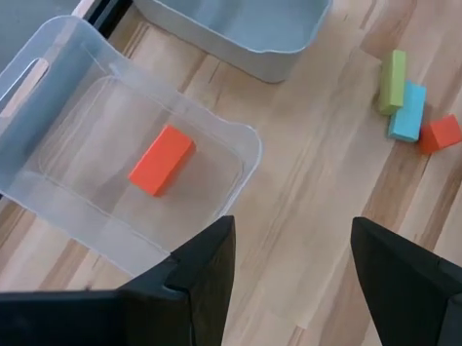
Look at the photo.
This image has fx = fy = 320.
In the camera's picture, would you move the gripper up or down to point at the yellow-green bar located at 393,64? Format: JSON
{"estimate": "up"}

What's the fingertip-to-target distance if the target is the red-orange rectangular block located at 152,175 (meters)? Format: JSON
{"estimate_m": 0.207}

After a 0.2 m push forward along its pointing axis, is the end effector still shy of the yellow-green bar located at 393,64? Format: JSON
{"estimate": true}

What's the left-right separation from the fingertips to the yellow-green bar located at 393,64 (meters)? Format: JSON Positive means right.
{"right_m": 0.115}

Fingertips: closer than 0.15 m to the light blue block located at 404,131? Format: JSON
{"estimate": false}

